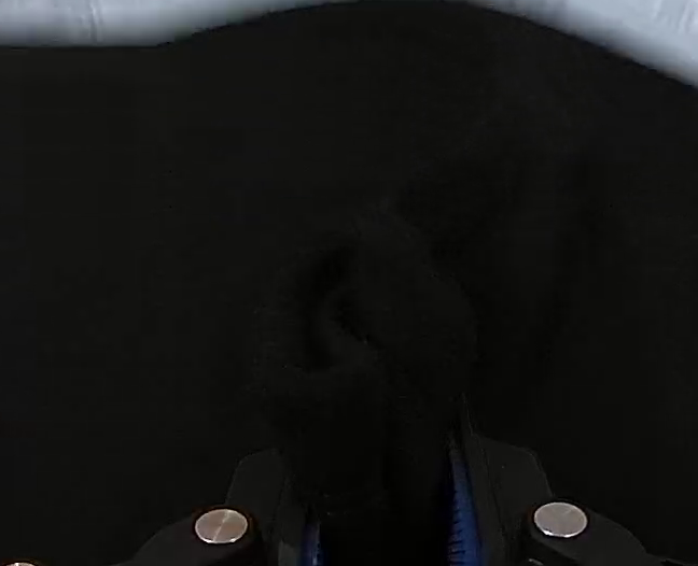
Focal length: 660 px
Operator: If I'm looking through this camera, how far away is point (96, 110), in millimetres? Answer in a sentence.
Robot: The distance from the camera to point (96, 110) is 222 millimeters.
Operator: Less than 300 millimeters between the lens and point (654, 12)? Reply YES or NO.
Robot: YES
Operator: Tell me how far into the scene point (7, 451) sits, measured from the camera. Report lengths in millimetres. Answer in a sentence.
Robot: The image puts point (7, 451) at a depth of 147 millimeters.
Operator: Find the distance between point (23, 225) and the camera. Report lengths in millimetres. Answer in a sentence.
Robot: The distance from the camera to point (23, 225) is 192 millimeters.
Operator: Say the depth of point (158, 276). Report lengths in millimetres. Answer in a sentence.
Robot: The image puts point (158, 276) at a depth of 169 millimeters.
Operator: Let me know the depth of point (9, 243). Report lengths in millimetres. Answer in a sentence.
Robot: Looking through the camera, point (9, 243) is about 189 millimeters away.
